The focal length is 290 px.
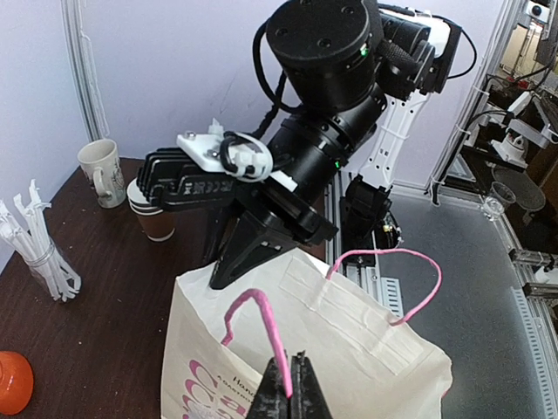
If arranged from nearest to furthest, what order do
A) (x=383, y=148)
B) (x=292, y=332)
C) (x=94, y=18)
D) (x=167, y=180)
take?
(x=167, y=180) < (x=292, y=332) < (x=383, y=148) < (x=94, y=18)

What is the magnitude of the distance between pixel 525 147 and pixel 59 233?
169.2 centimetres

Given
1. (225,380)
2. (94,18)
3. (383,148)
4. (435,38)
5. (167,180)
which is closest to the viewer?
(167,180)

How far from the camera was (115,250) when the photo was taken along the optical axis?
0.53 m

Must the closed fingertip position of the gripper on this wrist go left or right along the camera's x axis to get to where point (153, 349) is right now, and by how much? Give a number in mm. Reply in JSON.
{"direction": "left", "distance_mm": 216}

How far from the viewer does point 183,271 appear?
518 millimetres

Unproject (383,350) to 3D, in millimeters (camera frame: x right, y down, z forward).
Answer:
(84, 116, 231)

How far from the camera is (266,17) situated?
1.721ft

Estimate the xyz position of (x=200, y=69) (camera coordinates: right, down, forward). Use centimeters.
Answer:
(-20.8, -35.4, 61.8)

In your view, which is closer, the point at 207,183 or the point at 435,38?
the point at 207,183

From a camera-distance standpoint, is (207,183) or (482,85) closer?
(207,183)

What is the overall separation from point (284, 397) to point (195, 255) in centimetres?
51.3

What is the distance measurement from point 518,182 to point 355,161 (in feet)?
3.43

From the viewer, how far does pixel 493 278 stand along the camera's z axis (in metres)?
0.58

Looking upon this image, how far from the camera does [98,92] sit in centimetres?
65.9

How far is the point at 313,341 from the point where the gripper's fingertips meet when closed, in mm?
176

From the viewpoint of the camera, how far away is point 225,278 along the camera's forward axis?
8.65 inches

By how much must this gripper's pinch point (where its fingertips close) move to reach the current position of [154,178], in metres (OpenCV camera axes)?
(-0.065, -0.072, 0.039)

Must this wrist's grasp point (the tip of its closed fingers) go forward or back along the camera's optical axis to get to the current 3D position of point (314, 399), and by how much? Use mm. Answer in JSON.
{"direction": "back", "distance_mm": 29}

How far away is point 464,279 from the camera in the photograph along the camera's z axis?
0.57 m

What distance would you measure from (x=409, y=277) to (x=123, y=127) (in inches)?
33.40

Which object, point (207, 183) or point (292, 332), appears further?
point (292, 332)

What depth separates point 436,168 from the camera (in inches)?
28.84

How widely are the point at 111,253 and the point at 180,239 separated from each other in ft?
0.49

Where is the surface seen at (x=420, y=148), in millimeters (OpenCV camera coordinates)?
(351, -182, 704)

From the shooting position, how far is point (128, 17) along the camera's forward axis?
520 mm

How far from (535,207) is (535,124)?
83.0cm
